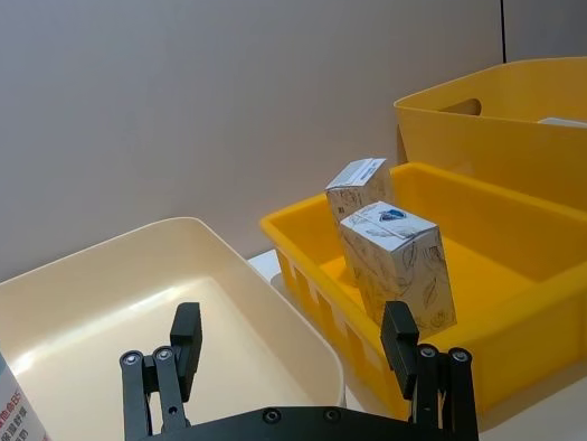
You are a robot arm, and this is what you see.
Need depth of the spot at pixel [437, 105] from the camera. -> Its depth is about 55 cm.
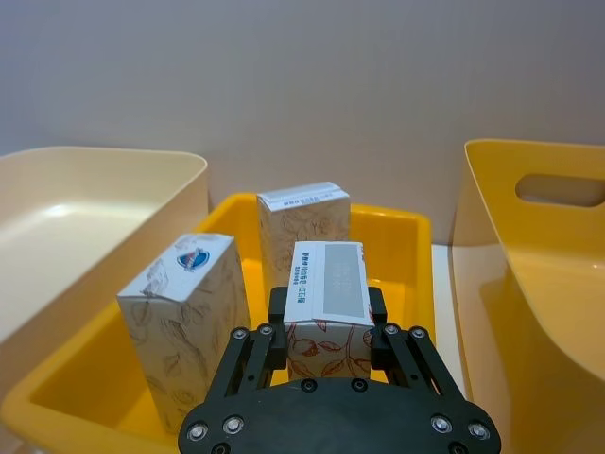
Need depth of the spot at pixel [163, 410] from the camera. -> Its depth is about 20 cm.
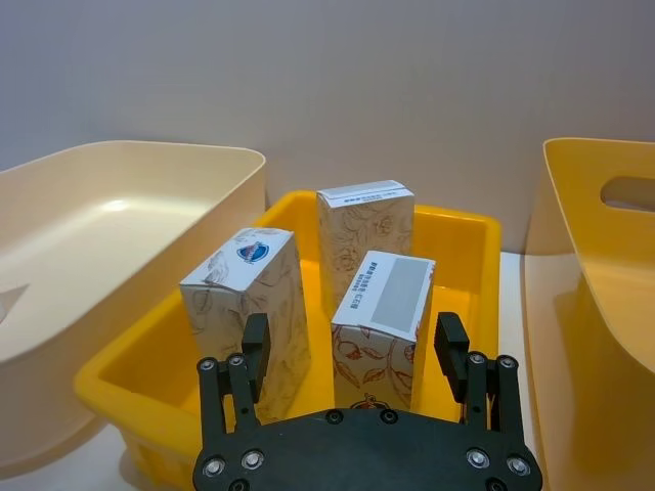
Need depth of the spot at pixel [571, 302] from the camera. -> Its depth is about 18 cm.
